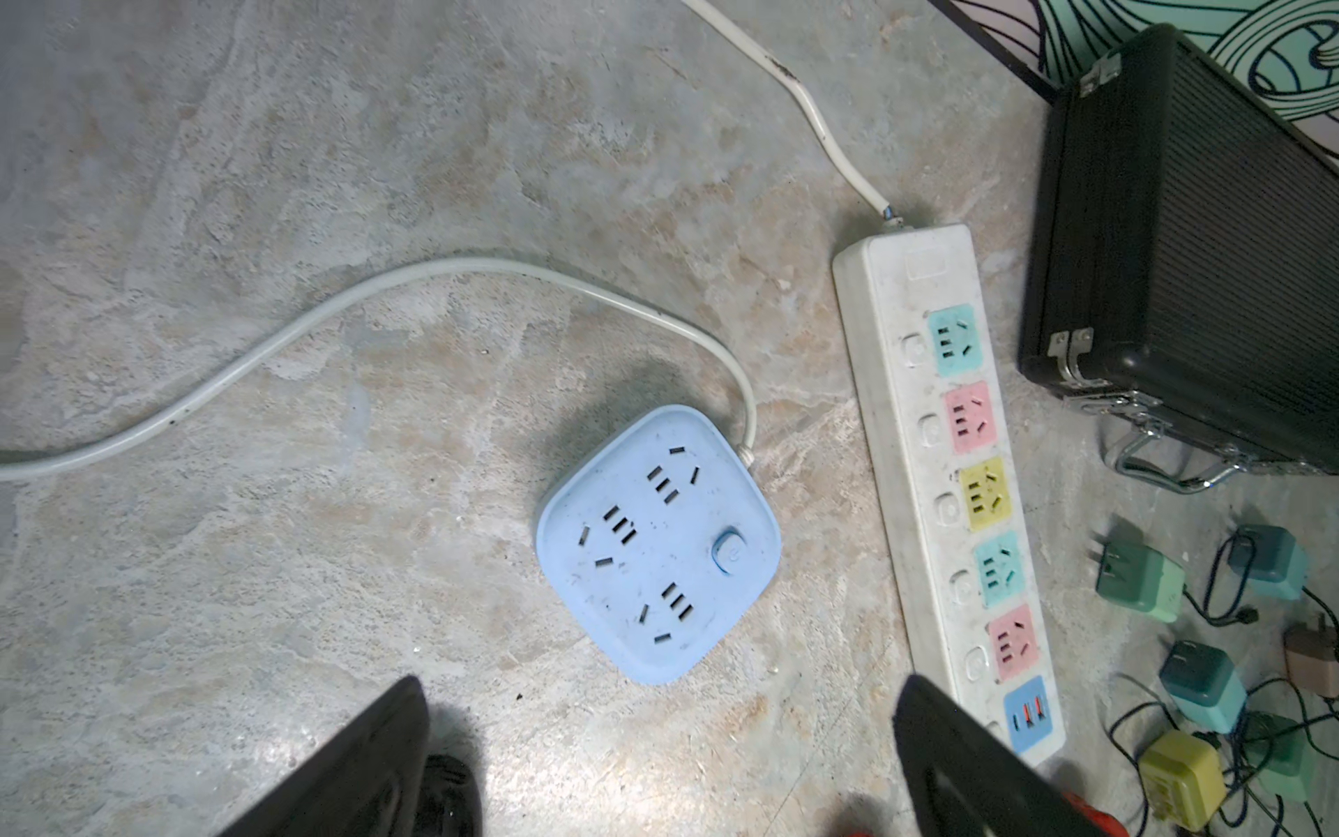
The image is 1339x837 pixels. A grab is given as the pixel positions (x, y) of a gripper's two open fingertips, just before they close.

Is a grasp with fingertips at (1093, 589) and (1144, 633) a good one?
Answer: No

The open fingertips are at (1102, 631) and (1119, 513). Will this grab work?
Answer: No

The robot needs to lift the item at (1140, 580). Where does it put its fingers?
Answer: [[1136, 631], [1140, 531]]

